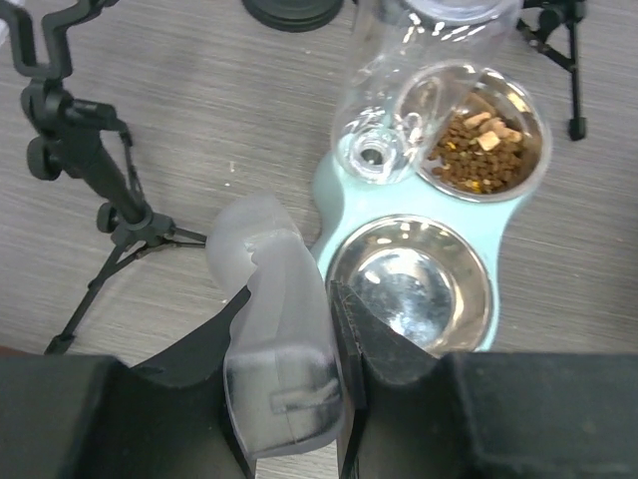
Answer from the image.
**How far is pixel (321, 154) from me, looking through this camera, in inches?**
Approximately 15.5 inches.

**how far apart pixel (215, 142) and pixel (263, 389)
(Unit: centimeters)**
Approximately 33.5 centimeters.

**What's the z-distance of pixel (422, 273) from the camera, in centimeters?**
Approximately 33.2 centimeters.

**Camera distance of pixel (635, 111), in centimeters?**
Approximately 44.8 centimeters.

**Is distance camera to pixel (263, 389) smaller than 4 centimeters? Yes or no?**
No.

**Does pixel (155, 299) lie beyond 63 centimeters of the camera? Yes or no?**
No.

